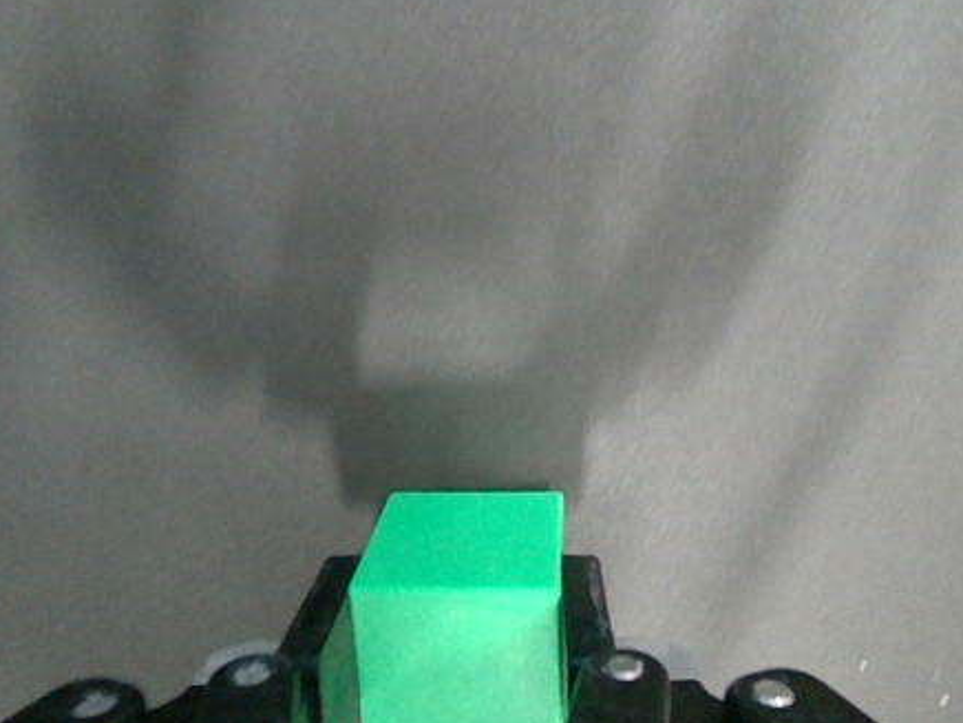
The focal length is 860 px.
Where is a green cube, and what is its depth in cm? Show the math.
Position in the image: (458, 584)
Edges: (354, 630), (562, 627)
Apparent size = √((562 - 354)² + (630 - 627)²) = 208 px
Physical size ≈ 3.4 cm
Distance from the camera = focal length × physical size / apparent size = 860 × 3.4 / 208 = 14.1 cm
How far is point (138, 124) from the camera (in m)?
0.160
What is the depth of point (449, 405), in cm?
17.8
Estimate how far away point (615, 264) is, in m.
0.168
